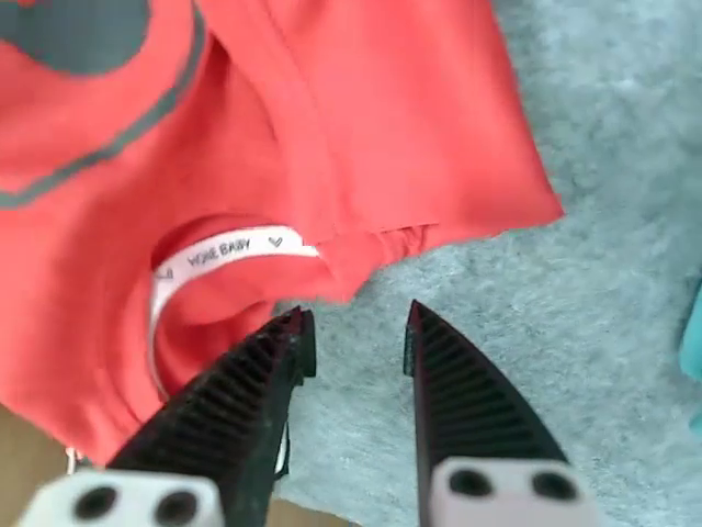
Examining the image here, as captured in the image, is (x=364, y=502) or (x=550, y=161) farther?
(x=364, y=502)

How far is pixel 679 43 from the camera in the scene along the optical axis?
0.130m

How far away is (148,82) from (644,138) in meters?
0.150

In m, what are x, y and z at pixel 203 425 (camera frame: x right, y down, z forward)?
(-0.026, 0.031, 0.092)

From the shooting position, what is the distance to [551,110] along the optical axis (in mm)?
146

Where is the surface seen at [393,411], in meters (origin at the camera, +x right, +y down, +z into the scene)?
(0.024, 0.077, 0.247)

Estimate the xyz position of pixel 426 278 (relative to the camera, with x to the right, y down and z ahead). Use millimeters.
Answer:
(31, 9, 193)

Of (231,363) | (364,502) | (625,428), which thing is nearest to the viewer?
(231,363)

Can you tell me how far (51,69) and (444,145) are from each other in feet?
0.421

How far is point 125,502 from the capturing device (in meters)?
0.072

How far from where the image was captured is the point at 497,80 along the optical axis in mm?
137

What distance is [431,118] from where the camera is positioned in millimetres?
148

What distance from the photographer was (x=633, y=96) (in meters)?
0.140

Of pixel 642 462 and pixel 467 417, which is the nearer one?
pixel 467 417

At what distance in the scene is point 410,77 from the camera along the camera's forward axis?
143 mm

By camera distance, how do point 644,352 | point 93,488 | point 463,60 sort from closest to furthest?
point 93,488 < point 463,60 < point 644,352

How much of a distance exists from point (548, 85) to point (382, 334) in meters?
0.118

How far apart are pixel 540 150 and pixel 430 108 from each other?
3.8 centimetres

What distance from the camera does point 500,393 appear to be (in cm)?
9.7

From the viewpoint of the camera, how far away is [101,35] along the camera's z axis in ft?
0.508

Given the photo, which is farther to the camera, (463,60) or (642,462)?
(642,462)

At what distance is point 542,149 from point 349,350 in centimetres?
11.9

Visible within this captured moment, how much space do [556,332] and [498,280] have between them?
0.119ft
